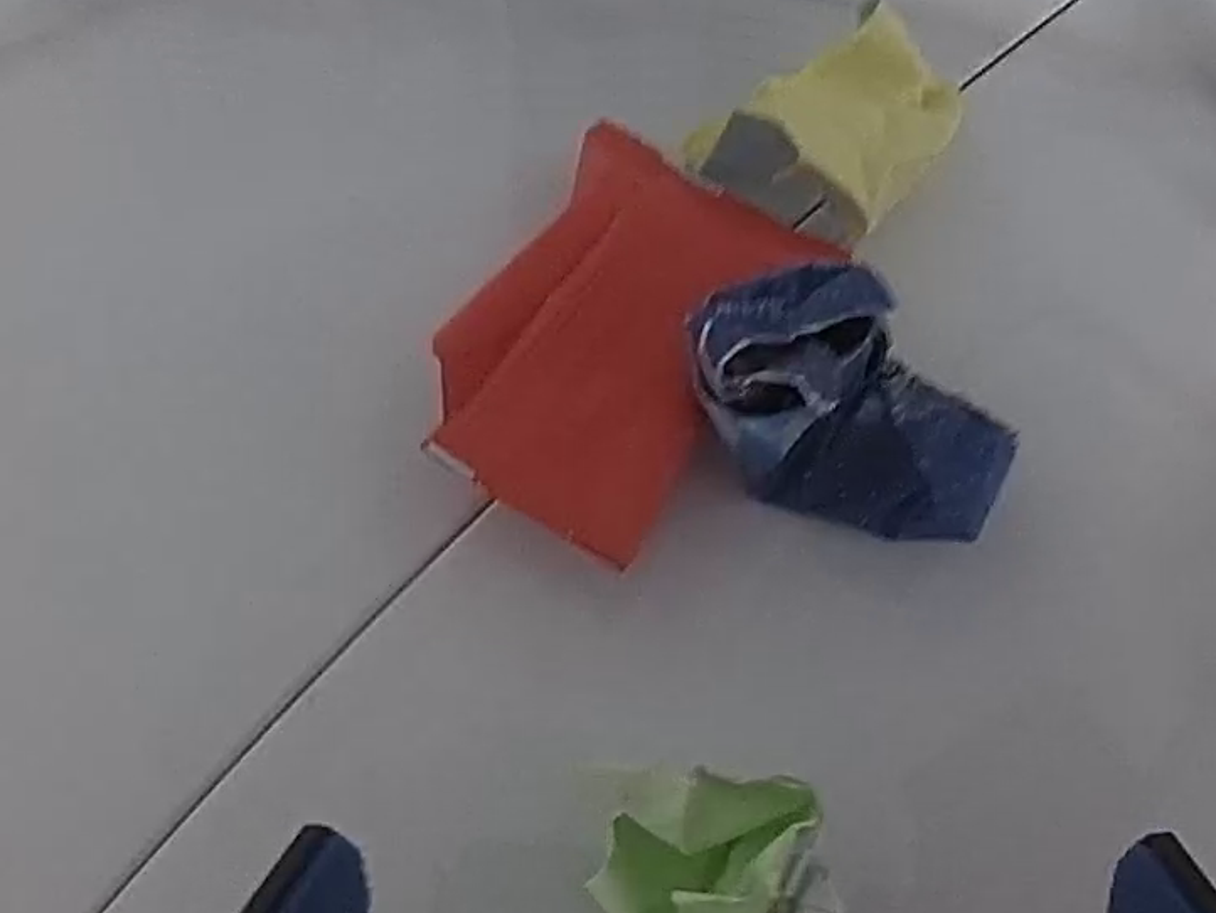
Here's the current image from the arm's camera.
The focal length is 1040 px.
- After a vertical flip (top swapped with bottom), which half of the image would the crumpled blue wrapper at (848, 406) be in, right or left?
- Right.
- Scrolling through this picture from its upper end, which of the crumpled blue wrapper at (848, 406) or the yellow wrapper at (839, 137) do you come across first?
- The yellow wrapper.
